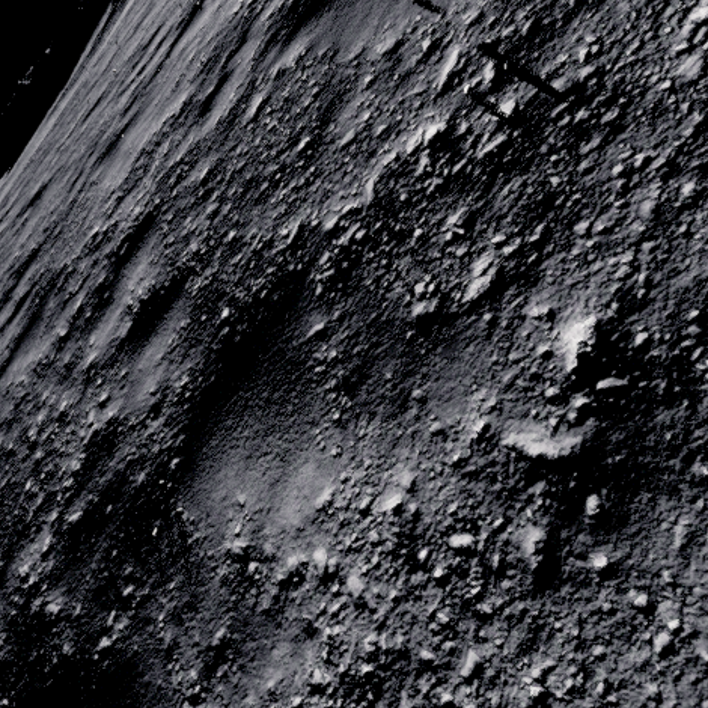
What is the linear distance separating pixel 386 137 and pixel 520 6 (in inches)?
26.5

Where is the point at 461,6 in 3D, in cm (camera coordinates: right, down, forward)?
(46, -147, 191)

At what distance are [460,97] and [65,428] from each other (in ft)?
10.2

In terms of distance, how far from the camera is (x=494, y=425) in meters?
1.24

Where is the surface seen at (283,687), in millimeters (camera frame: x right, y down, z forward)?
(-194, 925, 1437)

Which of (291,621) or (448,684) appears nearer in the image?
(448,684)

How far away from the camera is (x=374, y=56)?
2.25 meters

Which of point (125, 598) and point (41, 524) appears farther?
point (41, 524)

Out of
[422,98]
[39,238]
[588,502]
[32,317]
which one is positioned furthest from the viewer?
[39,238]

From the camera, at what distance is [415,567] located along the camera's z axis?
4.17 feet

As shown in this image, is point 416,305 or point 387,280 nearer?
point 416,305

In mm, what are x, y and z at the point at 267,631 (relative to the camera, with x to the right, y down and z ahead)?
(-261, 835, 1545)

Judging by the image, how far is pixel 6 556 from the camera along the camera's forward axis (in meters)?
3.17

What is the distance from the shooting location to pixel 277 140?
8.64 ft

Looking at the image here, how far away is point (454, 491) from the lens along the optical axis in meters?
1.26

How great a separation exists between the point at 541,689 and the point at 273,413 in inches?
46.5

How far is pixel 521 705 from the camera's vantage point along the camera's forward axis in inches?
40.1

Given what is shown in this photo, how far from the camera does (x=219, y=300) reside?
2458mm

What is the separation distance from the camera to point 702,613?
0.87 metres

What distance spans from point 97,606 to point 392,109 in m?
2.54

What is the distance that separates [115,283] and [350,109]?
2.35 meters

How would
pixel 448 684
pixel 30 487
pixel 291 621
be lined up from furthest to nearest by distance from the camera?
pixel 30 487
pixel 291 621
pixel 448 684

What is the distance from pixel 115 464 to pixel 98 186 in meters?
4.25
